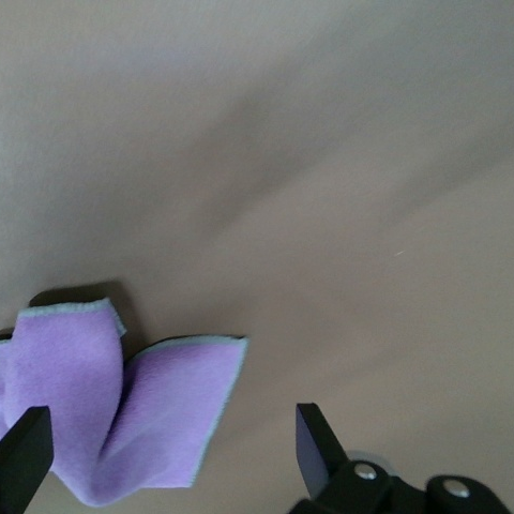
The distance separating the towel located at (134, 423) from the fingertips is 141 mm.
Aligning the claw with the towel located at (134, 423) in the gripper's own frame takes 36 mm to the left and 69 mm down.
